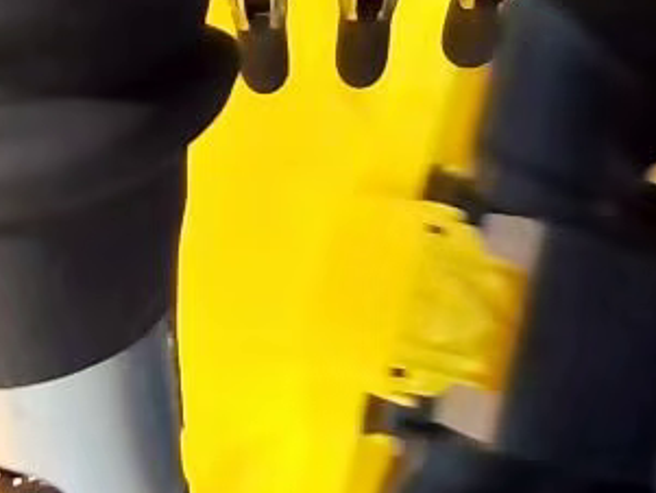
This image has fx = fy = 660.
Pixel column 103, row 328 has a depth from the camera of 7 centimeters.
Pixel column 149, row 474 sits 8 centimeters from the camera.
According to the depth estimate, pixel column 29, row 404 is 6 centimeters from the camera.
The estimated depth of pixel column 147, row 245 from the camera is 7 centimeters.
